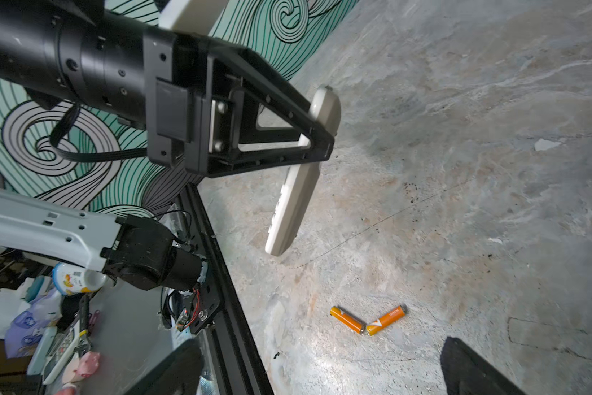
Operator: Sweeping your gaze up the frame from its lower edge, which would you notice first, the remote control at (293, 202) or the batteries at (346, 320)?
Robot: The batteries
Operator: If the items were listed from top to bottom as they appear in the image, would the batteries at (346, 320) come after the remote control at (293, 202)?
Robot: Yes
